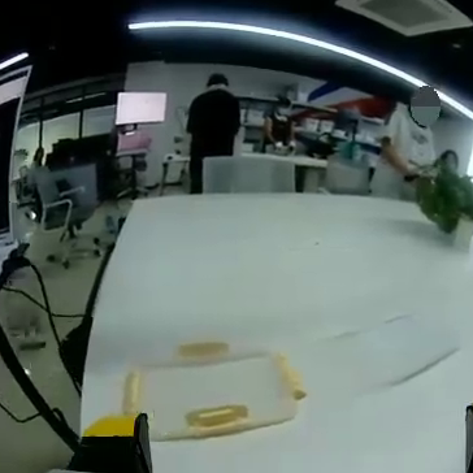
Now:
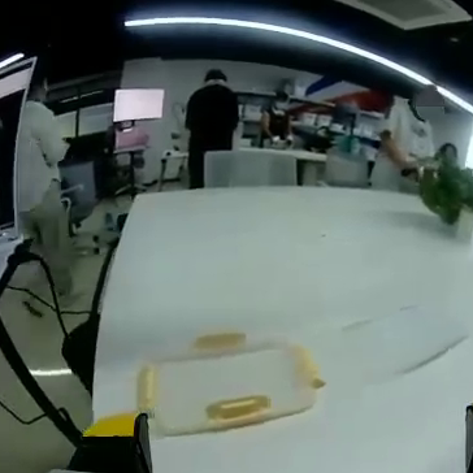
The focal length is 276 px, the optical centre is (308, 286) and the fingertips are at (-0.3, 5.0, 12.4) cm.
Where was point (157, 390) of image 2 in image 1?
[141, 396]
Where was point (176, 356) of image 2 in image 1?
[161, 363]
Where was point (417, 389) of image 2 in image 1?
[406, 400]
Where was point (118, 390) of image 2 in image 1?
[106, 394]
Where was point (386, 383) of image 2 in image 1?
[373, 395]
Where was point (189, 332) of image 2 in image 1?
[176, 338]
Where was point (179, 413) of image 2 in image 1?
[163, 419]
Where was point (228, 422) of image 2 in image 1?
[207, 431]
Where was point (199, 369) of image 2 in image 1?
[183, 376]
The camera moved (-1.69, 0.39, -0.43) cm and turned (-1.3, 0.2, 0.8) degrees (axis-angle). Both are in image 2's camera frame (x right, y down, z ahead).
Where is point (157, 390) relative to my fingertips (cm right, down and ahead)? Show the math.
Same point in image 1: (141, 396)
Lens distortion: too large to triangulate
Estimated depth ≈ 25.4 cm
Right of the camera ≈ -16.6 cm
Down from the camera ≈ 11.5 cm
From the fingertips = (right, down, depth) - fingertips = (-16.6, 11.5, 25.4) - (-0.3, 5.0, 12.4) = (-16.3, 6.5, 13.0) cm
Between the fingers? no
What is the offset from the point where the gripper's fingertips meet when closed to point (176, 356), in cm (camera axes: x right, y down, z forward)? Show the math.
Same point in image 1: (161, 363)
Lens distortion: too large to triangulate
Estimated depth ≈ 30.1 cm
Right of the camera ≈ -16.2 cm
Down from the camera ≈ 8.6 cm
From the fingertips = (right, down, depth) - fingertips = (-16.2, 8.6, 30.1) - (-0.3, 5.0, 12.4) = (-15.9, 3.6, 17.7) cm
Between the fingers? no
